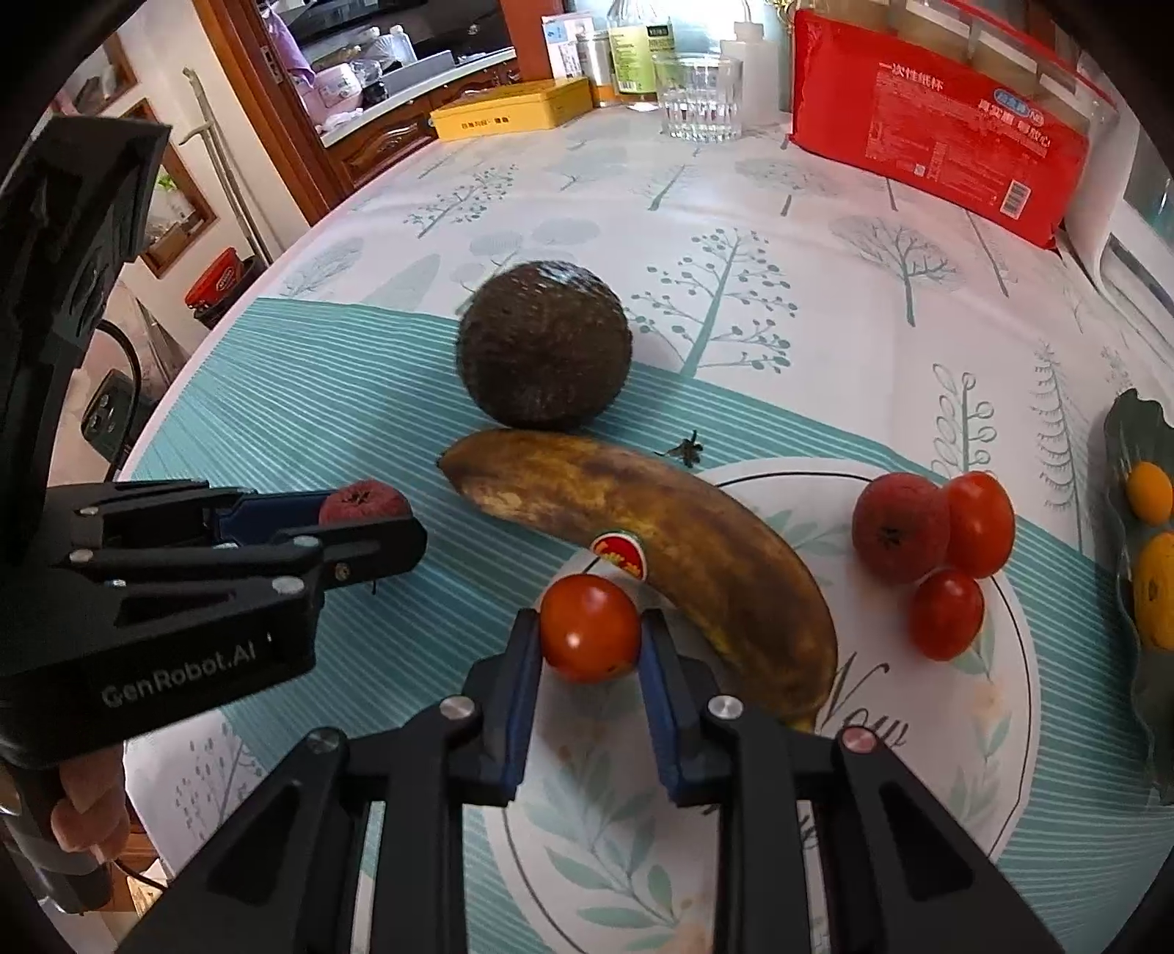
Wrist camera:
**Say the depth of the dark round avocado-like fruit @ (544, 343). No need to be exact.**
I'd estimate 5 inches.

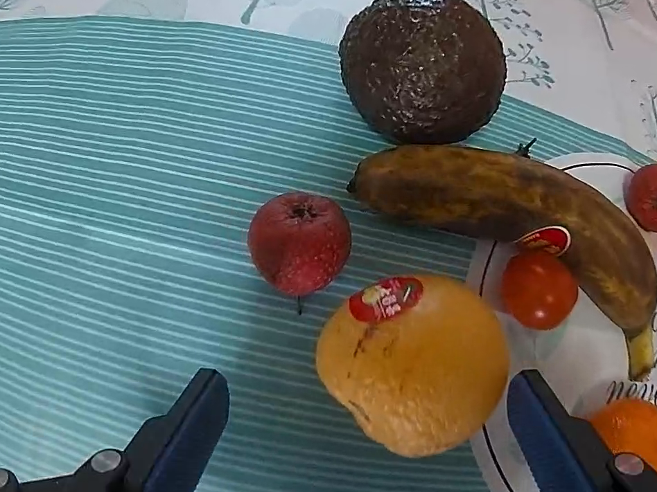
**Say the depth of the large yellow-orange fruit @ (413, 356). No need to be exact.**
I'd estimate 4 inches.

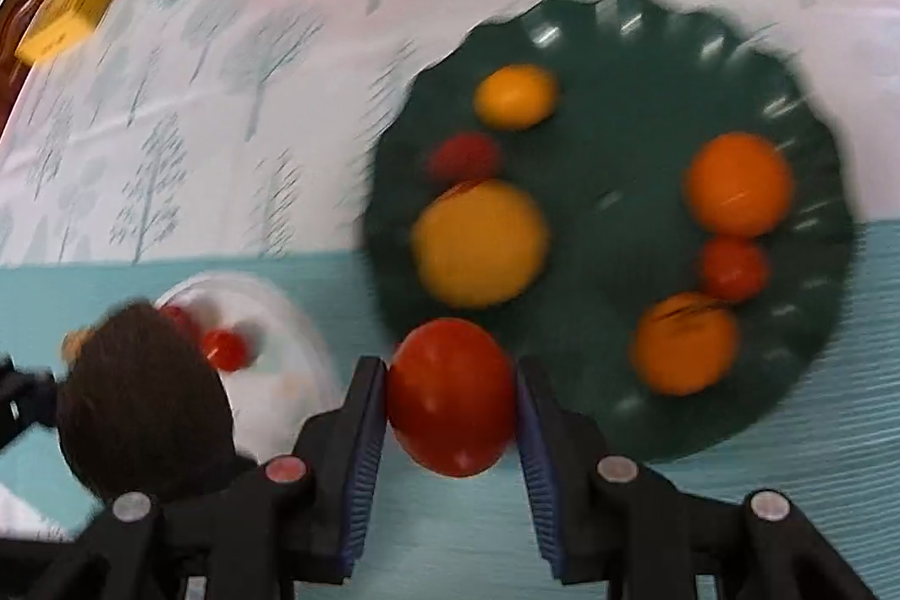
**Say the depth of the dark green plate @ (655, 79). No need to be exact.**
I'd estimate 10 inches.

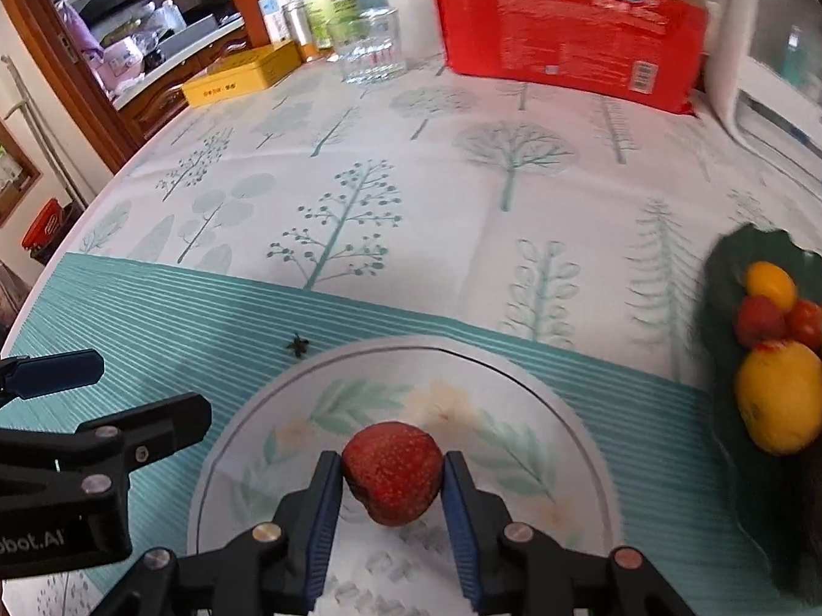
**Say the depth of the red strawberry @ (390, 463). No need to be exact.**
I'd estimate 4 inches.

